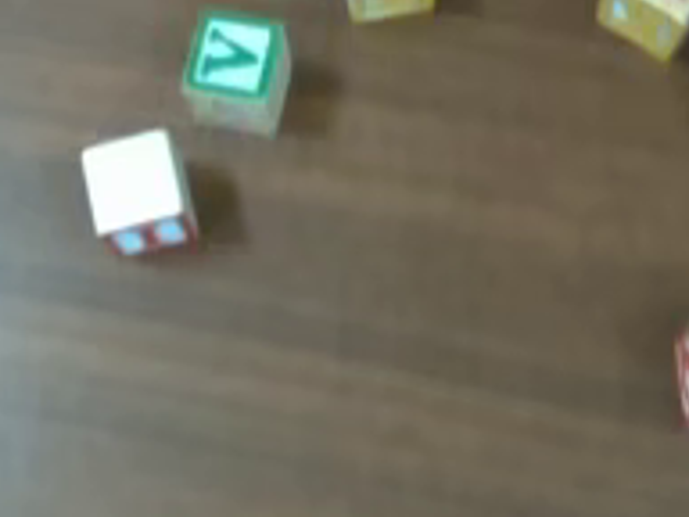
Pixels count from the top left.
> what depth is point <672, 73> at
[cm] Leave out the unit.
41.6
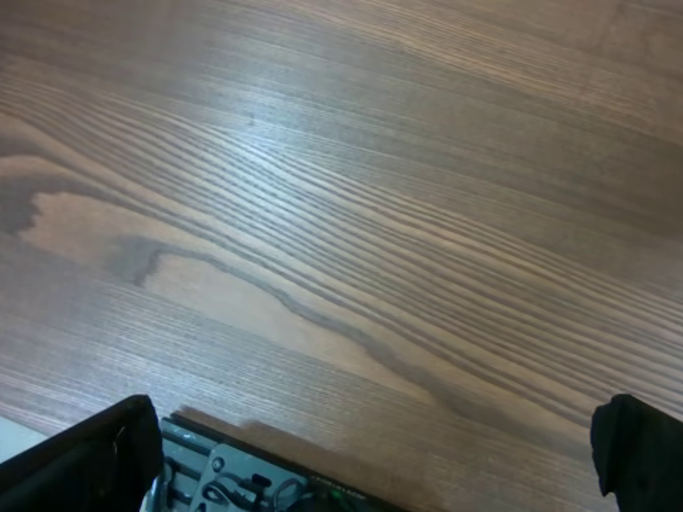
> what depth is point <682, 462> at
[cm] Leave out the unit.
6.7
